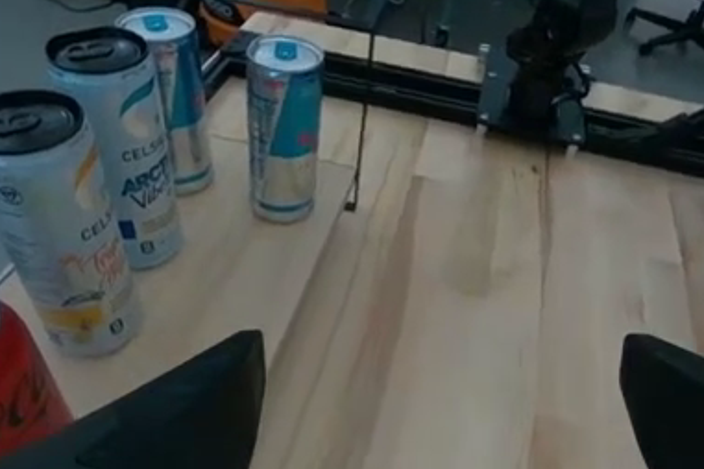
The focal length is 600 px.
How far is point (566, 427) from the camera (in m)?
0.435
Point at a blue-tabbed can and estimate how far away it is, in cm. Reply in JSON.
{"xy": [283, 71], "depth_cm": 39.1}
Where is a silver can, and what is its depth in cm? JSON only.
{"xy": [24, 133], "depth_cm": 27.8}
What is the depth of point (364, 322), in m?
0.480
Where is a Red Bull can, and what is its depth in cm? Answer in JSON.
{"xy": [165, 24], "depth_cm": 41.0}
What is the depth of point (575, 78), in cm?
68.9
